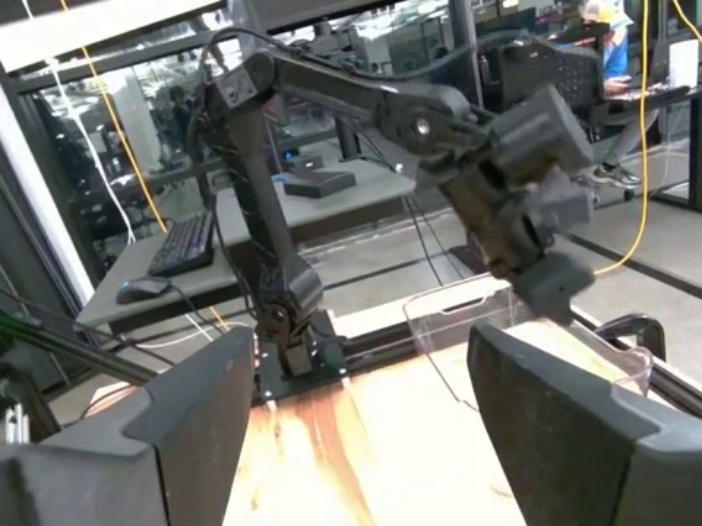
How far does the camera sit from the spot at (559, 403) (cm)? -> 7.3 cm.
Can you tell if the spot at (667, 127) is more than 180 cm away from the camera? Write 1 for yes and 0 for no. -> 1
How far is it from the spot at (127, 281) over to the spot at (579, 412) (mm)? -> 1048 mm.
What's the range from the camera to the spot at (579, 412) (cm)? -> 6.9 cm.
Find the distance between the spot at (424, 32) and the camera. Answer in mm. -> 3554 mm.
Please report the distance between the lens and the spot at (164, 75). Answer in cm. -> 336.2 cm.
